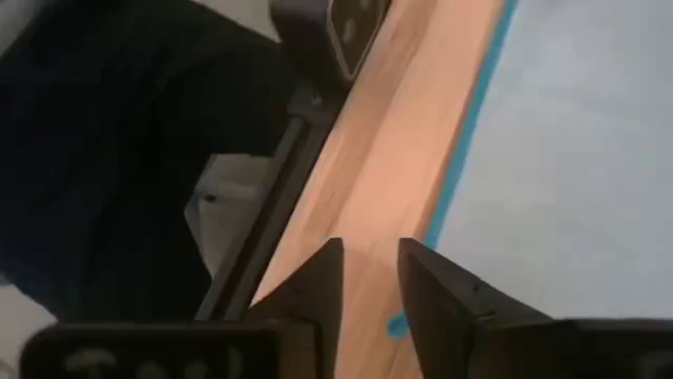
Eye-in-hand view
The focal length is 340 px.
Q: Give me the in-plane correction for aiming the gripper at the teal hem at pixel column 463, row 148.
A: right: 46 millimeters, up: 19 millimeters
